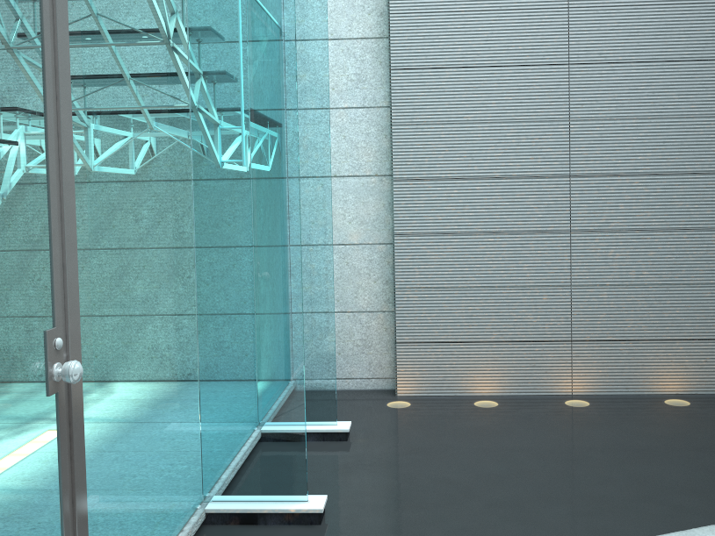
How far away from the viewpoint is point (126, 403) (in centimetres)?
214

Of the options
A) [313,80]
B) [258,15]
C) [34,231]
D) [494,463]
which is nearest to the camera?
[34,231]

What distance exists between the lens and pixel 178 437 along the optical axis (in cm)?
258

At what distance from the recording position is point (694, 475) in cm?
312

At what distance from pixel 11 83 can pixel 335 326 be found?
10.6ft

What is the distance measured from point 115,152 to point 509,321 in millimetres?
2844

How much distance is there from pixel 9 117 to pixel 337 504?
1.92 meters

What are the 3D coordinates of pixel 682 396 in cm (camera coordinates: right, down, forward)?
(181, 72, 431)

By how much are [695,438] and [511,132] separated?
1.84m

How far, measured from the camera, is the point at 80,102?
1.86m

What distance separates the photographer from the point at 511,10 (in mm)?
4244

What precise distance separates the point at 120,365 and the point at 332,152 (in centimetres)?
270

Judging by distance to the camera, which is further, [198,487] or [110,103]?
[198,487]

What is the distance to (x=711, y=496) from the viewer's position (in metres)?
2.90

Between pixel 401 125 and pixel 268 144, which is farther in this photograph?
pixel 401 125

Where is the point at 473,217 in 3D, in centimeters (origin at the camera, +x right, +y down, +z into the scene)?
(65, -29, 436)

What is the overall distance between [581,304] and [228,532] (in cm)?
246

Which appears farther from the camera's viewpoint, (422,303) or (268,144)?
(422,303)

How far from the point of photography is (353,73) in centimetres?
453

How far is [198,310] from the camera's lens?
2784 millimetres

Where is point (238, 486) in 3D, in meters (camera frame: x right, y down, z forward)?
(-0.42, 0.78, 2.83)

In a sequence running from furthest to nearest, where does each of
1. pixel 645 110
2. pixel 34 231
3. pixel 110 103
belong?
pixel 645 110 > pixel 110 103 > pixel 34 231

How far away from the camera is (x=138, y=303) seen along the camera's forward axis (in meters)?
2.23
